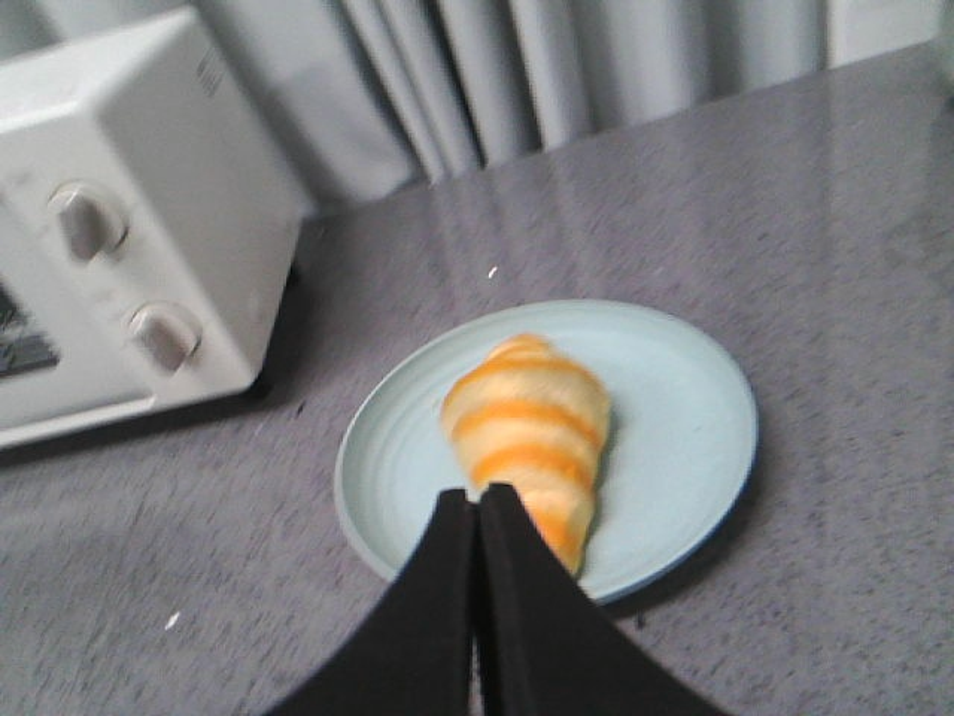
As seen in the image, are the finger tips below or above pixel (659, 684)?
Above.
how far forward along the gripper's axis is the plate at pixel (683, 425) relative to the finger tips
22 centimeters.
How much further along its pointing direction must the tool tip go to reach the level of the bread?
20 centimeters.
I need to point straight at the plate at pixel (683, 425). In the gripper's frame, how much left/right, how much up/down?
Right: 10 centimeters, down: 9 centimeters.
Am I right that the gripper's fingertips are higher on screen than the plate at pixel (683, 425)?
No.
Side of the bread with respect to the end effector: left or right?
Right.
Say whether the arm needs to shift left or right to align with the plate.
Right.
